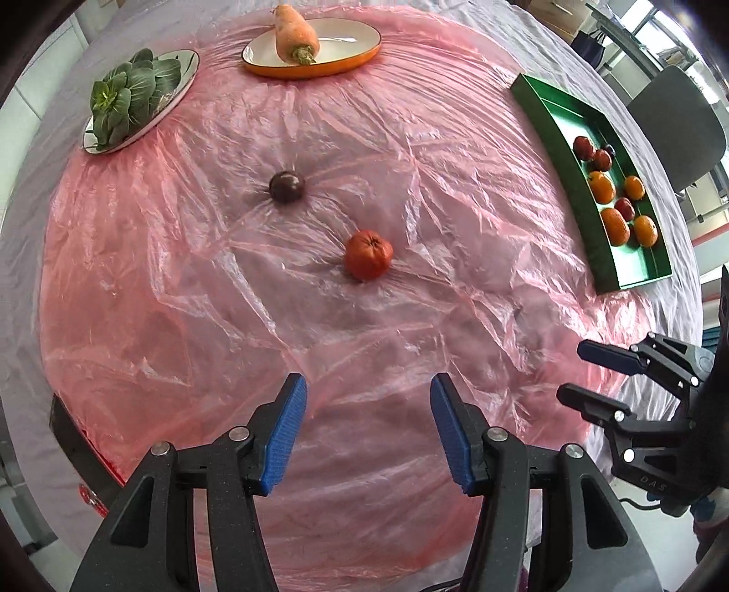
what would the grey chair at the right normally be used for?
It's used for sitting on.

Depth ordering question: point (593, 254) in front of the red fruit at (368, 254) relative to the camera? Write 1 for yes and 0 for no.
0

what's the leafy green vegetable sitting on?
a white plate

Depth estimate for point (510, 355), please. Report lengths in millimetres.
192 mm

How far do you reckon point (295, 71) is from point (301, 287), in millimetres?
236 mm

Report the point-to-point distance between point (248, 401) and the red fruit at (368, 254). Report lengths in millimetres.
127 mm

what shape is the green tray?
It's a rectangle with raised sides.

